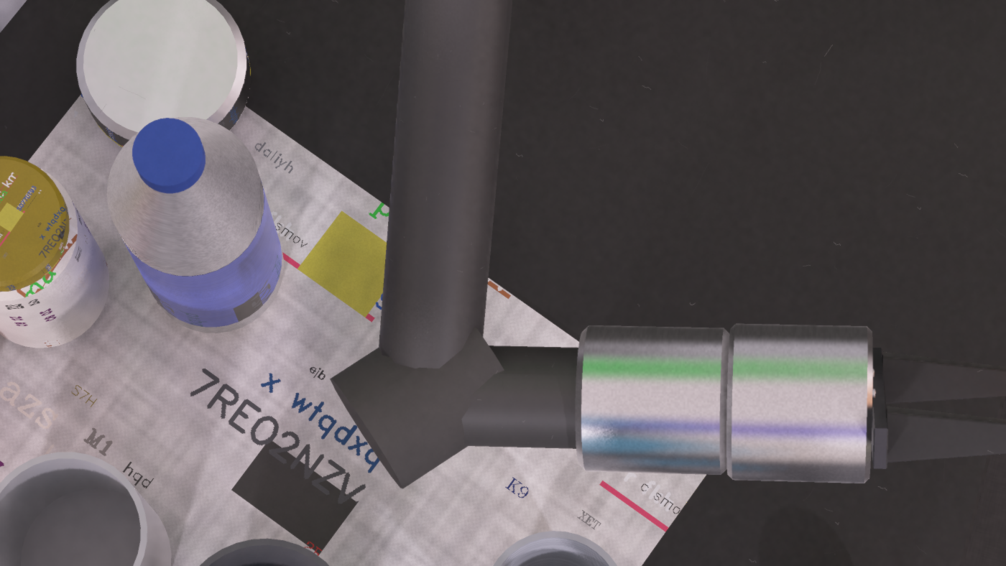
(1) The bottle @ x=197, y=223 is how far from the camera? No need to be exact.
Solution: Its depth is about 1.2 m.
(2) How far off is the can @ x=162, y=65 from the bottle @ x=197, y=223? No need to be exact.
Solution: 0.2 m or so.
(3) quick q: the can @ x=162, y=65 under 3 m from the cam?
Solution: Yep.
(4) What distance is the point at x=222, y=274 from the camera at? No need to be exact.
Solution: I'd say 1.2 m.
